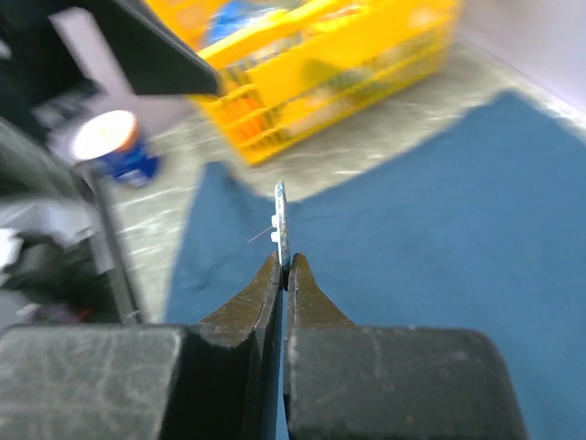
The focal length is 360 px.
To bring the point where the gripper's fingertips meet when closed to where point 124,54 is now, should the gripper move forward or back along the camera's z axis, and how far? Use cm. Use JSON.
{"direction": "forward", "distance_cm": 5.2}

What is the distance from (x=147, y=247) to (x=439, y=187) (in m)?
0.475

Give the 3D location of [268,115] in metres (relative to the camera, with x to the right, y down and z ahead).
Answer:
(-0.047, -0.155, 0.539)

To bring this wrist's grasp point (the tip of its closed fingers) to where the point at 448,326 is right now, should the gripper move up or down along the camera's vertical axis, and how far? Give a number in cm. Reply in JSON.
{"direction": "down", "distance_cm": 11.3}

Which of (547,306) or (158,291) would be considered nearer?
(547,306)

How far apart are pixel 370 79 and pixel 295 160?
17.8 cm

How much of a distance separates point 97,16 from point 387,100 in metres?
0.523

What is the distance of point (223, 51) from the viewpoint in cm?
41.5

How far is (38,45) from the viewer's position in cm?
19.3

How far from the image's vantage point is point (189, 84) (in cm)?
19.6

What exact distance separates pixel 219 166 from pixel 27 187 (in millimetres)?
478

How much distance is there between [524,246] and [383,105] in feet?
1.052

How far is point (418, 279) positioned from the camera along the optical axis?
18.45 inches

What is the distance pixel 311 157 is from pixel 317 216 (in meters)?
0.118

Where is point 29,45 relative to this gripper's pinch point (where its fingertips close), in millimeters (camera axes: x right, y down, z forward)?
(-138, -110, 40)

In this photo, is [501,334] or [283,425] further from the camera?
[501,334]

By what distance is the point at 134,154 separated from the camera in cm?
61.2

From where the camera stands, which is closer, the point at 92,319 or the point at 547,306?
the point at 547,306

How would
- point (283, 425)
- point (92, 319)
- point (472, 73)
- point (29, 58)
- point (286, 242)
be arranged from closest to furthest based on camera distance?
point (283, 425) → point (286, 242) → point (29, 58) → point (92, 319) → point (472, 73)

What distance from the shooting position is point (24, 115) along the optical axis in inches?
7.24

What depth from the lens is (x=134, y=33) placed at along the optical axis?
0.188 metres

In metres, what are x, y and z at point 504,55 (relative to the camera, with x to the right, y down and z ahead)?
(0.350, -0.277, 0.607)

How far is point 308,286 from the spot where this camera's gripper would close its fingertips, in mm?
44

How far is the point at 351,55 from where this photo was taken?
512mm

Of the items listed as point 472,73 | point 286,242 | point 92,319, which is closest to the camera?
point 286,242

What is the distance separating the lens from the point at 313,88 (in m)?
0.535

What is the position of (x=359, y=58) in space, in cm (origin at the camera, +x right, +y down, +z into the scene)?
(8.7, -23.4, 52.3)
